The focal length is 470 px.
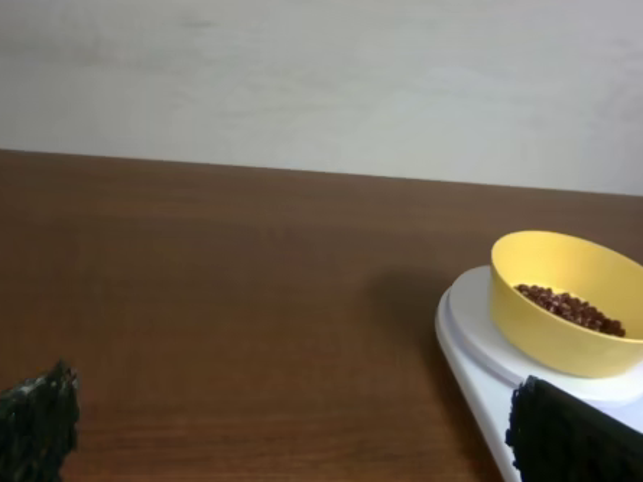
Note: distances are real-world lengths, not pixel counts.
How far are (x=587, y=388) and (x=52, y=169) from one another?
0.57m

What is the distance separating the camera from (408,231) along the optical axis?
52.6 cm

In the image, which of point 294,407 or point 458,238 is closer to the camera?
point 294,407

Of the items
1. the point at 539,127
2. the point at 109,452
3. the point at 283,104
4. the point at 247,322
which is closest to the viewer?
the point at 109,452

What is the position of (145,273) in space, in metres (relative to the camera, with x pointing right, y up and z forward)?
(-0.151, -0.028, 0.396)

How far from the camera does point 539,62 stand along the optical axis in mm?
598

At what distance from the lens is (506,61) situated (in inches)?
23.28

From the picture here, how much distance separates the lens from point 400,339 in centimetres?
37.3

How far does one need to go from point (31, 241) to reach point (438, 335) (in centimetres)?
36.2

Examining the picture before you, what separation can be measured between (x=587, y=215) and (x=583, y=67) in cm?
19.2

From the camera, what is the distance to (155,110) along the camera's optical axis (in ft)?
1.86

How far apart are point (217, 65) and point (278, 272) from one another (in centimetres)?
28.0

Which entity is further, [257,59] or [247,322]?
[257,59]

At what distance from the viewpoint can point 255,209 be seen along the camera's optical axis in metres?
0.52

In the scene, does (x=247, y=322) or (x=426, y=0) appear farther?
(x=426, y=0)

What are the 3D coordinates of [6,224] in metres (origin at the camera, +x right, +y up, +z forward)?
(-0.299, 0.016, 0.430)

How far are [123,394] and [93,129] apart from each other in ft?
1.31

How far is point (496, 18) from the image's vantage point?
1.848 ft

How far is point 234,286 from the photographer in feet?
1.31

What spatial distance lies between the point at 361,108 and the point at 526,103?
0.722 feet

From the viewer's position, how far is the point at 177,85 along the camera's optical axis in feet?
1.82

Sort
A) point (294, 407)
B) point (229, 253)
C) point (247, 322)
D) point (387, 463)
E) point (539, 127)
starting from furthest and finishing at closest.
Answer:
point (539, 127) → point (229, 253) → point (247, 322) → point (294, 407) → point (387, 463)

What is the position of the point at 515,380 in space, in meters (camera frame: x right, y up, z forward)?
(0.124, -0.090, 0.307)
